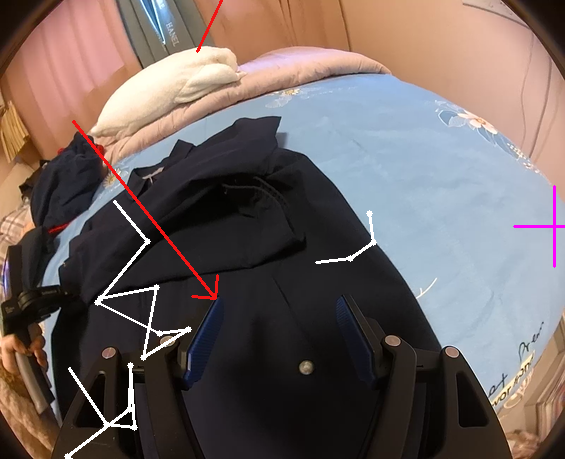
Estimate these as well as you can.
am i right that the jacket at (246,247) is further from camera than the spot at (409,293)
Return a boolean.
True
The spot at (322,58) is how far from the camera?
51.8 cm.
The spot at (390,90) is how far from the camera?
39.5 cm.
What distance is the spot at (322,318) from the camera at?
15.4 cm.
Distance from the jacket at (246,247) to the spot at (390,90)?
52.5 cm.
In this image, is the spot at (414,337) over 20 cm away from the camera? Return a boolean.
False
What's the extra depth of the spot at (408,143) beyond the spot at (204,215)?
3.6 cm.
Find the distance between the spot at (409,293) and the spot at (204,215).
20.7 cm.
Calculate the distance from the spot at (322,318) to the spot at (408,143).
27.6 cm.
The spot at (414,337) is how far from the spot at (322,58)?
78.3 cm.
